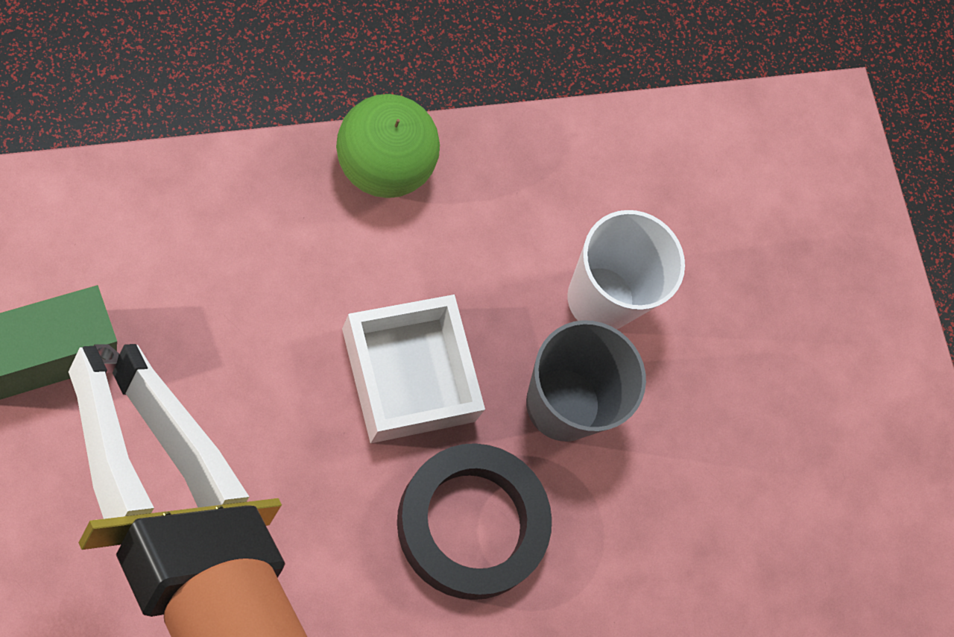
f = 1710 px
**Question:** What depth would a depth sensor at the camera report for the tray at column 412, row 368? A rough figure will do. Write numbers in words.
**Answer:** one hundred thirty-three centimetres

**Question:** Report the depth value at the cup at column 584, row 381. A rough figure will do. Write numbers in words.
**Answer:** one hundred thirty-five centimetres

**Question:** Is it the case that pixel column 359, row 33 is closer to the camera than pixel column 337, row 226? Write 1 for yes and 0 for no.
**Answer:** 0

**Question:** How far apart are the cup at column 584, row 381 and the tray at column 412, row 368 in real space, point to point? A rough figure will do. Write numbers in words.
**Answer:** fourteen centimetres

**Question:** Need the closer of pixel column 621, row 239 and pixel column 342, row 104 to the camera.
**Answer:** pixel column 621, row 239

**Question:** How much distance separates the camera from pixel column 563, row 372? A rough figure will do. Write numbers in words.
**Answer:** one hundred thirty-five centimetres

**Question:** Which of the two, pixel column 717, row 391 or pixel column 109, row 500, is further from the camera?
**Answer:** pixel column 717, row 391

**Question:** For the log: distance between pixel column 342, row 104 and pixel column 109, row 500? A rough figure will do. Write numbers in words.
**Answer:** one hundred twenty-seven centimetres

